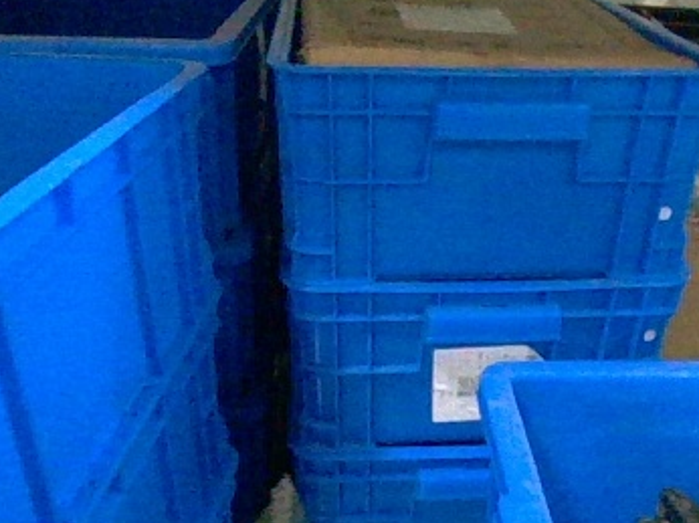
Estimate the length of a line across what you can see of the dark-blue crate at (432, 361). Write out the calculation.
Actual span ≈ 29.6 cm
Opposite edges: (291, 367), (659, 352)
Span in pixels = sqrt((659 - 291)^2 + (367 - 352)^2) = 368 px
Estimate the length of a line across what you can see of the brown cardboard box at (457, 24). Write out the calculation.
Actual span ≈ 27.5 cm
Opposite edges: (303, 15), (638, 35)
Span in pixels = sqrt((638 - 303)^2 + (35 - 15)^2) = 336 px
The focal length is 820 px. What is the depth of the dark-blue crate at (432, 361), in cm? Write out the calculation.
Distance from the camera = focal length * actual span / span in pixels = 820 * 29.6 / 368 = 66.0 cm
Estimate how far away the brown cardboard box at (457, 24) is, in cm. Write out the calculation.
Distance from the camera = focal length * actual span / span in pixels = 820 * 27.5 / 336 = 67.1 cm
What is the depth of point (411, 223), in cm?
58.5
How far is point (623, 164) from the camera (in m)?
0.581
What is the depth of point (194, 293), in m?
0.535
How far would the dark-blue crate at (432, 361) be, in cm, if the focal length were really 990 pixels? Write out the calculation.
Distance from the camera = focal length * actual span / span in pixels = 990 * 29.6 / 368 = 79.6 cm
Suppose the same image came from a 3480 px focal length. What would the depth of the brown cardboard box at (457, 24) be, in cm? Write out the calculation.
Distance from the camera = focal length * actual span / span in pixels = 3480 * 27.5 / 336 = 284.8 cm
